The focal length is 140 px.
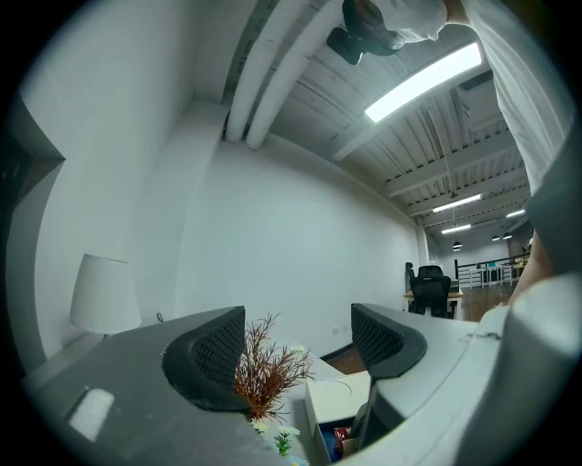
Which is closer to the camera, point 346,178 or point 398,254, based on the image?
point 346,178

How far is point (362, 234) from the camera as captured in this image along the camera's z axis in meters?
1.908

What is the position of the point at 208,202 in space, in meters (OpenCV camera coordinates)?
(-0.684, -0.255, 1.037)

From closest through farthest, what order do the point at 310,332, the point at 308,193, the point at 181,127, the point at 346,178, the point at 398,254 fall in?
the point at 181,127 < the point at 310,332 < the point at 308,193 < the point at 346,178 < the point at 398,254

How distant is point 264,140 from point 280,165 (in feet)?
1.185

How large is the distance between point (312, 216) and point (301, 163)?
691mm

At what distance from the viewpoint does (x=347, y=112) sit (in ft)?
4.199

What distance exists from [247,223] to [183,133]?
0.936m

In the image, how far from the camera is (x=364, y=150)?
1.806 m

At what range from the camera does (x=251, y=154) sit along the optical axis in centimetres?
130.7

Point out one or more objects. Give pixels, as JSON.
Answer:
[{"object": "black office chair", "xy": [430, 284]}]

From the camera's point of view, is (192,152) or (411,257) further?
(411,257)

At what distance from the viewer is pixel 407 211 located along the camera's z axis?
3.149 m

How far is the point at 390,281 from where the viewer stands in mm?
2154

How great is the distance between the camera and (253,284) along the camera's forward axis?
1088mm

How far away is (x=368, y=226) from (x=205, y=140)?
2.336 metres

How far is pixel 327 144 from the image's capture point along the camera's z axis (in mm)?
1776

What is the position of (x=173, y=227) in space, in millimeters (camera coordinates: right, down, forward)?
(-721, -32, 703)
